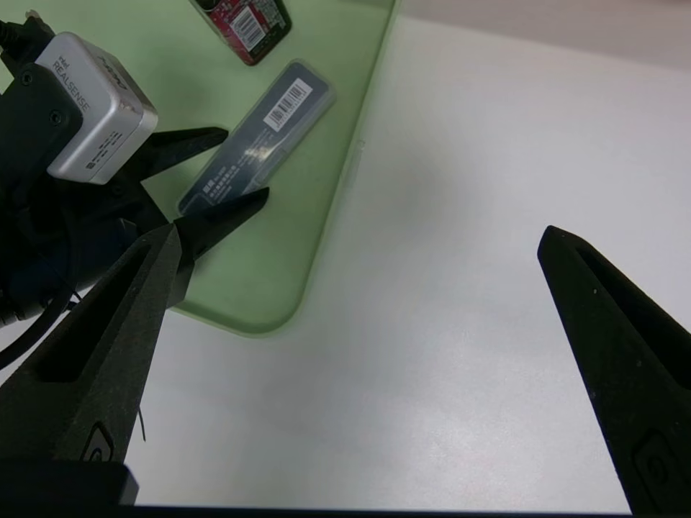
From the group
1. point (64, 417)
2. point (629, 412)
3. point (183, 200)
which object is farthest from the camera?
point (183, 200)

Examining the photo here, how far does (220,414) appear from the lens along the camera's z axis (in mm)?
301

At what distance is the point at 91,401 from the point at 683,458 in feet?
0.291

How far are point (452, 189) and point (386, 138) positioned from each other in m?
0.052

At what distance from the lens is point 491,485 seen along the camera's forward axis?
277mm

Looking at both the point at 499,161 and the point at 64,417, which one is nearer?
the point at 64,417

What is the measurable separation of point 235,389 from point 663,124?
11.96 inches

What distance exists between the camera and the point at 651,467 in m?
0.078

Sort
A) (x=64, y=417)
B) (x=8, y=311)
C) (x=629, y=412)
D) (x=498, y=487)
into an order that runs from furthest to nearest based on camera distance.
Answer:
(x=498, y=487) > (x=8, y=311) > (x=629, y=412) > (x=64, y=417)

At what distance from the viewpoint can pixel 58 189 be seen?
19.3cm

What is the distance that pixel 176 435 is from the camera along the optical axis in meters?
0.304

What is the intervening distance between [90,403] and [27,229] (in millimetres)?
158

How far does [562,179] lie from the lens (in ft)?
0.933

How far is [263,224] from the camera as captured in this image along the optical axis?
0.995 feet

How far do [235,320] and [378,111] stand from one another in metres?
0.164

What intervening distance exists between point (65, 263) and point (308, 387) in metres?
0.160

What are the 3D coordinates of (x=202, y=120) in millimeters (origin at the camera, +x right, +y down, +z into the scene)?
(-98, -94, 313)

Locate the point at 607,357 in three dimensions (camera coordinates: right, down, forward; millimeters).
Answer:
(49, 19, 91)

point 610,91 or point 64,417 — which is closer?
point 64,417

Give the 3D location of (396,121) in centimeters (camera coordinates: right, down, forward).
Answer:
(3.2, -8.7, 29.9)

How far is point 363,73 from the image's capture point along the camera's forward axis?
0.301 meters

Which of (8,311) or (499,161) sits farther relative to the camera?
(499,161)

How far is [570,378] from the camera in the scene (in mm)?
276
